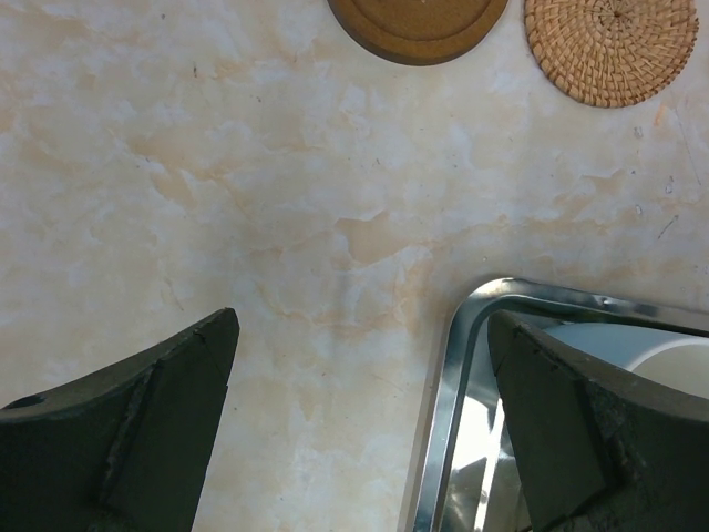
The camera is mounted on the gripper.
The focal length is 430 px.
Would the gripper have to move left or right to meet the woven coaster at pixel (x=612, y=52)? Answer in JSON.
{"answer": "right"}
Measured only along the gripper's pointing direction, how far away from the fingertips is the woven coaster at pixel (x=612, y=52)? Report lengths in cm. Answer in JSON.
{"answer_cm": 18.1}
